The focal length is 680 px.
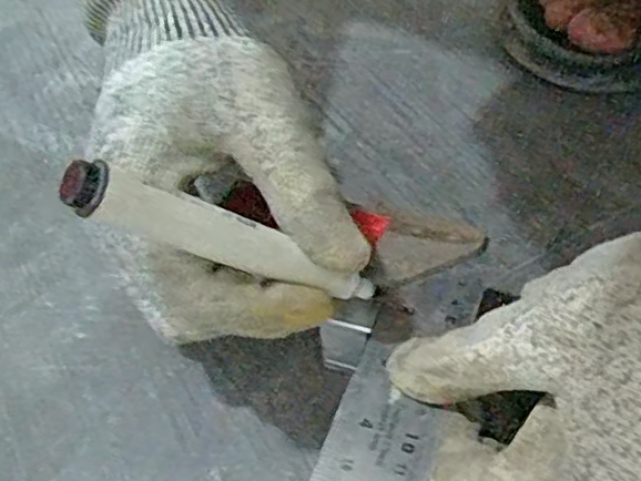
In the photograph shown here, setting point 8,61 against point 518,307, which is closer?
point 518,307

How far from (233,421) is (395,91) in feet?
0.74

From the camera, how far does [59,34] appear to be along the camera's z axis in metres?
0.47

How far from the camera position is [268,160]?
0.23m

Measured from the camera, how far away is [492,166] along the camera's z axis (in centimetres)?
36.6

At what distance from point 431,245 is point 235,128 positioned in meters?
0.10

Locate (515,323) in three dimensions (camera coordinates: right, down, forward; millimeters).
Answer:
(58, 25, 204)

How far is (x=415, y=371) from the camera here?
0.23 metres

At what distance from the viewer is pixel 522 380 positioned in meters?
0.21

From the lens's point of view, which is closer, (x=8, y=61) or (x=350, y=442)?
(x=350, y=442)

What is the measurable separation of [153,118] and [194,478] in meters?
0.14

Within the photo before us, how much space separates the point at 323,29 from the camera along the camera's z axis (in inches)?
18.04

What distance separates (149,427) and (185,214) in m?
0.12

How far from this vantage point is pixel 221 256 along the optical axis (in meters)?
0.21

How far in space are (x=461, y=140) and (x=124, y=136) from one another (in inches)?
8.45

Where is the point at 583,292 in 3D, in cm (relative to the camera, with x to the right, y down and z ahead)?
(7.5, 1.5, 19.3)

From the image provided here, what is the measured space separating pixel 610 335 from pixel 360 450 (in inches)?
3.52

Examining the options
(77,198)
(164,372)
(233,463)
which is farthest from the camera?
(164,372)

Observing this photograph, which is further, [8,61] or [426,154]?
[8,61]

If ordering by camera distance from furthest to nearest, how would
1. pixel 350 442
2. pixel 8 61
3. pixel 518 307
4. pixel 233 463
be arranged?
pixel 8 61, pixel 233 463, pixel 350 442, pixel 518 307

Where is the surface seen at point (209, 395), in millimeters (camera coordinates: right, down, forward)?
(-48, 66, 292)

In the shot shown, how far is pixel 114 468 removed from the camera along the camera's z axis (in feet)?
0.90

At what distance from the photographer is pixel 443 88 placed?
0.41 m
